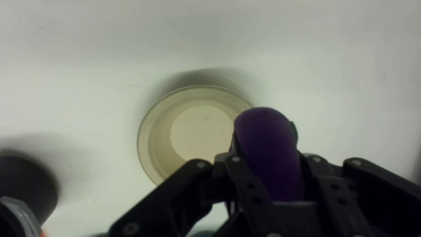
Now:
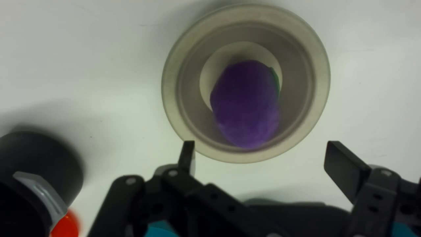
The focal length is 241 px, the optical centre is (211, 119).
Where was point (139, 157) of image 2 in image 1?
[111, 186]
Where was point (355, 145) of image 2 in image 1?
hidden
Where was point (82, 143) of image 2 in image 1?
[61, 170]
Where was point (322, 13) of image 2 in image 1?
[268, 94]
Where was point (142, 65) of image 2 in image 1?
[124, 114]
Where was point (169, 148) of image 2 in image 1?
[135, 183]
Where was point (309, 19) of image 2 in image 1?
[258, 97]
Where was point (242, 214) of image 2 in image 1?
on the gripper
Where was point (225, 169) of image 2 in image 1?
hidden
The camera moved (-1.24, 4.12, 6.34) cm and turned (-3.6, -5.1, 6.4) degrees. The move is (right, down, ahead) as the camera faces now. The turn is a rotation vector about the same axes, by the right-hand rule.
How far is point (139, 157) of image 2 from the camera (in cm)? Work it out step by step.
Same point in image 1: (111, 186)
Lens distortion: small
With the camera's turn undone = (111, 186) rotated by (3.6, 5.1, -6.4) degrees = (143, 177)
Disparity in y = 177 − 157 = 20 px
Pixels from centre = 177 − 119 = 58 px
Depth = (focal length × move down − pixels from centre × move ahead) / disparity = (241 × 4.12 − 58 × 6.34) / 20 = (992.92 − 367.72) / 20 = 625.2 / 20 = 31.3 cm
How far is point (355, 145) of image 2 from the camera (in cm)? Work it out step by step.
Same point in image 1: hidden, so can't triangulate
Depth by eye ≈ 29.8 cm
